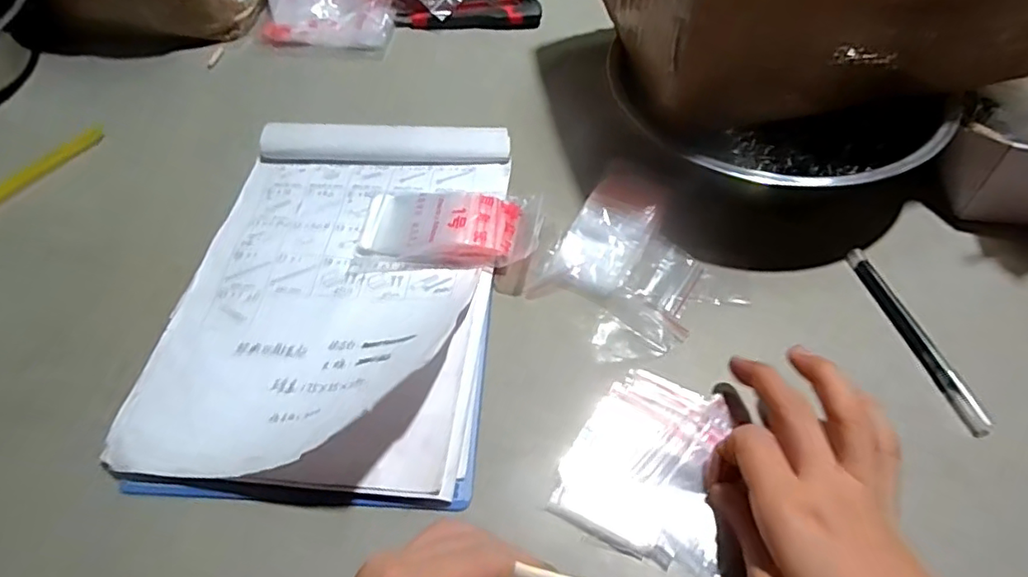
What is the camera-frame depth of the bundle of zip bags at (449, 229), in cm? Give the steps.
Opposite edges: (363, 224), (539, 233)
True size across the line of sight ~ 13.2 cm
Apparent size = sqrt((539 - 363)**2 + (233 - 224)**2) = 176 px
Focal length ~ 590 px
Depth = focal length * true size / apparent size = 590 * 13.2 / 176 = 44.2 cm
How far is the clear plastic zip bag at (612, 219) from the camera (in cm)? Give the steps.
Opposite edges: (640, 174), (574, 283)
True size across the line of sight ~ 9.5 cm
Apparent size = sqrt((640 - 574)**2 + (283 - 174)**2) = 127 px
Depth = focal length * true size / apparent size = 590 * 9.5 / 127 = 44.1 cm
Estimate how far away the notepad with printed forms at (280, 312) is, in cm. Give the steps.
Opposite edges: (110, 426), (475, 426)
True size across the line of sight ~ 26.4 cm
Apparent size = 475 - 110 = 365 px
Depth = focal length * true size / apparent size = 590 * 26.4 / 365 = 42.7 cm
